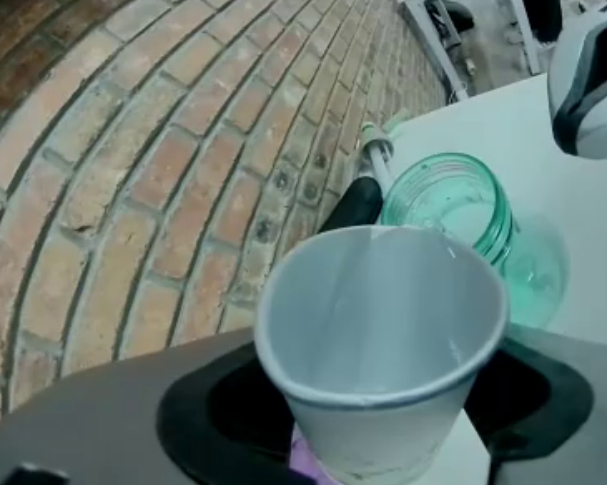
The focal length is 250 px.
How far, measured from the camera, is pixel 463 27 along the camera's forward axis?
49.82 inches

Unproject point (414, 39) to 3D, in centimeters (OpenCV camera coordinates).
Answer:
(54.2, -108.6, 96.9)

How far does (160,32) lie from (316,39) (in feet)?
1.24

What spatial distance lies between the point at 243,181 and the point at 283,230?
0.331 ft

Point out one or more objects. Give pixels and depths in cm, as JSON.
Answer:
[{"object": "paper cup", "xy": [379, 334], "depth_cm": 10.2}]

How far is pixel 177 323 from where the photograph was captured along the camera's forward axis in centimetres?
31.3

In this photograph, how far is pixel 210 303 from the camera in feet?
1.12

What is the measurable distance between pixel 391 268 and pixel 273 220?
0.32m

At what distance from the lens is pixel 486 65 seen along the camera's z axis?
105.4 cm

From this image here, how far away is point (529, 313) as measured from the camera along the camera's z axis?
0.20m

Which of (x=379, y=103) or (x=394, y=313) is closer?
(x=394, y=313)

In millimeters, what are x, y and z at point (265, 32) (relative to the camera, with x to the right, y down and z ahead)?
(-101, -412, 409)

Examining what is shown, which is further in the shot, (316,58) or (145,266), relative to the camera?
(316,58)

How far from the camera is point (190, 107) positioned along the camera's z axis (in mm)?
332

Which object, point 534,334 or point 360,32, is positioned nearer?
point 534,334

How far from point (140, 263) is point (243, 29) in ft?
1.41

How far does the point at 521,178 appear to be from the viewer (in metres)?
0.25

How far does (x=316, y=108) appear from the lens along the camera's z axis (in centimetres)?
48.8
